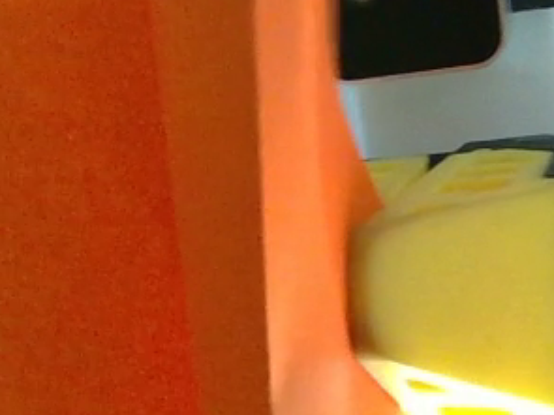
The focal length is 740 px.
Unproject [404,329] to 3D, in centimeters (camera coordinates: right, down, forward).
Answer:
(1.5, 1.4, 8.4)

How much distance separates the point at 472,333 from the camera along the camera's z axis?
0.281 ft

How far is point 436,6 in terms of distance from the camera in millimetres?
161

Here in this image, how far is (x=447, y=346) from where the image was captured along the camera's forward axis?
0.278 feet

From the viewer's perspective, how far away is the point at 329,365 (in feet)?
0.249

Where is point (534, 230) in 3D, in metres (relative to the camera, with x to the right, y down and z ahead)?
(0.032, 0.003, 0.090)

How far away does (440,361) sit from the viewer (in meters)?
0.084

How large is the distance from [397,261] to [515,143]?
0.063 metres

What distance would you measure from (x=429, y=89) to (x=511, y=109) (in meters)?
0.020

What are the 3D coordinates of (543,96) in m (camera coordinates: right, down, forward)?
(0.062, -0.026, 0.168)

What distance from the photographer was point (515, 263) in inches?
3.50

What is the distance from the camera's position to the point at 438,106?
173 mm

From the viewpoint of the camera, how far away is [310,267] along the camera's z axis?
0.068 m

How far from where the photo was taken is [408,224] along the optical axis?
0.285ft
